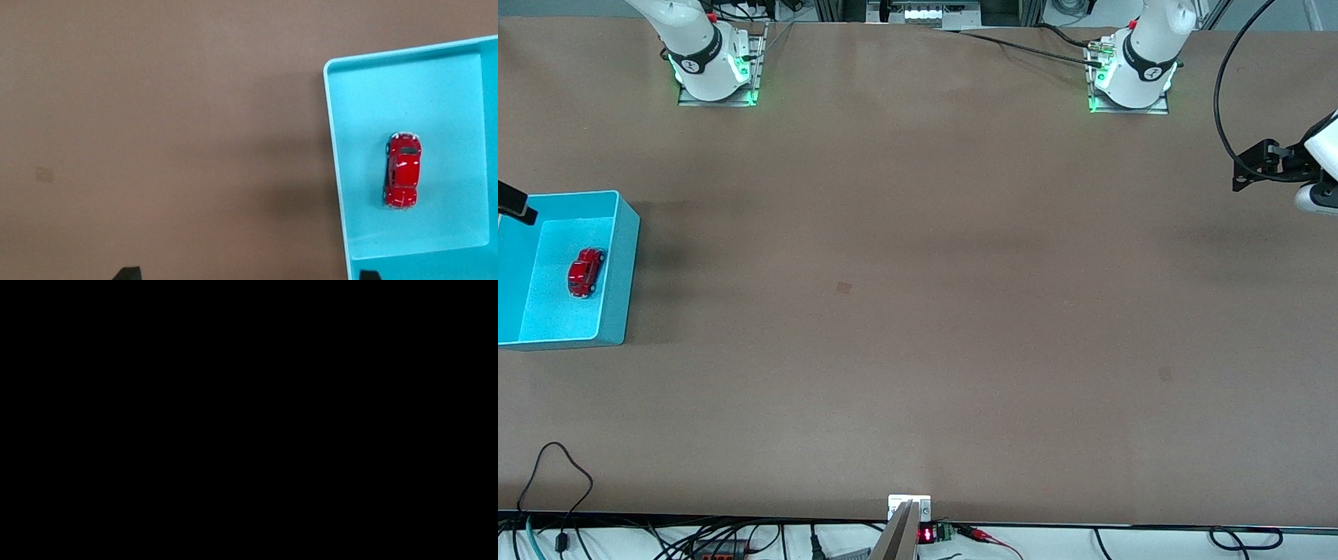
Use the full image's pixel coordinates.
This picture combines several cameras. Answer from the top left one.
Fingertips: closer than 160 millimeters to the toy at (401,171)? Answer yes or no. no
